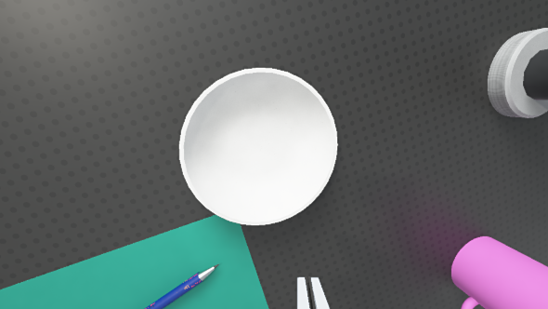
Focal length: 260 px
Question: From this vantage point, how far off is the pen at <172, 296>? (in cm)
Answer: 24.2 centimetres.

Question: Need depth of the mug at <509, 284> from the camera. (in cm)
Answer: 27.3 centimetres.

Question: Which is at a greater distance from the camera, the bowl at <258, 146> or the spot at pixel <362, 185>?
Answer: The spot at pixel <362, 185>.

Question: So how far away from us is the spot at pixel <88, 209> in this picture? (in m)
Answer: 0.217 metres.

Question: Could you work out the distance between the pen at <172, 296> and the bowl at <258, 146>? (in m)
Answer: 0.162 metres.

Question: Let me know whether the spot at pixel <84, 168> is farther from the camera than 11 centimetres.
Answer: Yes.

